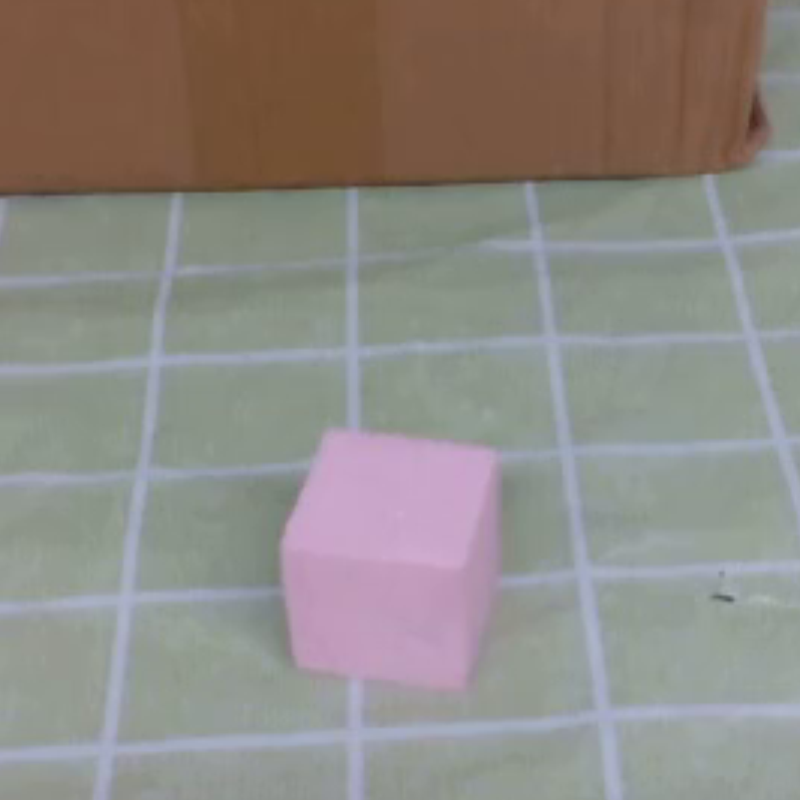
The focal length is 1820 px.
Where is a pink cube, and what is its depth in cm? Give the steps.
Pixel: (392, 560)
Opposite edges: (372, 677), (407, 436)
Apparent span = √((407 − 372)² + (677 − 436)²) = 244 px
True span ≈ 4.7 cm
Distance from the camera = focal length × true span / apparent span = 1820 × 4.7 / 244 = 35.1 cm
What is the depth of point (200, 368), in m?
0.429
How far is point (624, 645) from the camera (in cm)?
36.0
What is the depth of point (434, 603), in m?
0.338
